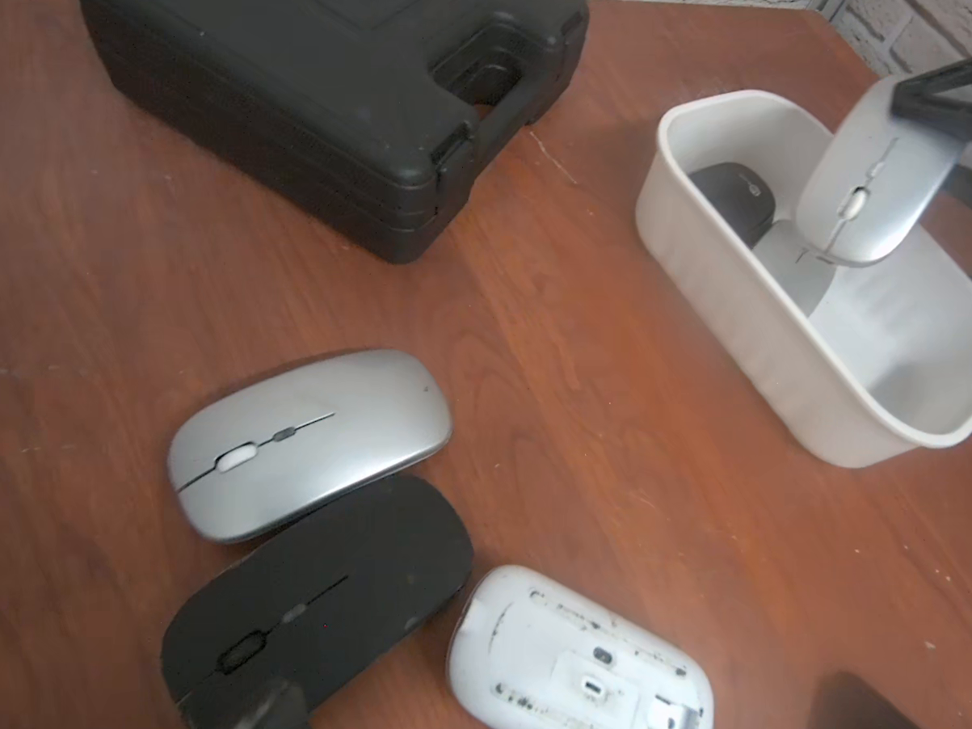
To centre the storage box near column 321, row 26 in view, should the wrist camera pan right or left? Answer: left
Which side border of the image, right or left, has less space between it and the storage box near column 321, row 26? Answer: left
